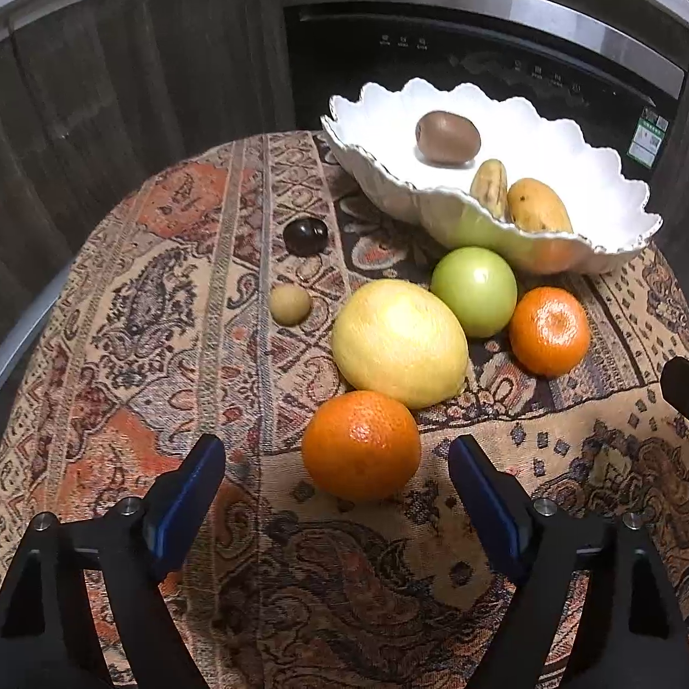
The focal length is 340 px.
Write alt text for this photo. A gripper reaches over assorted fruit on a patterned cloth.
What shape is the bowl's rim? The bowl's rim is scalloped.
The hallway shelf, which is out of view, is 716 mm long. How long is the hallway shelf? The hallway shelf is 716 mm long.
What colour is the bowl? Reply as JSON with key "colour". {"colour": "white"}
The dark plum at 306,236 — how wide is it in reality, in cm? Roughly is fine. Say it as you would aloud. three centimetres
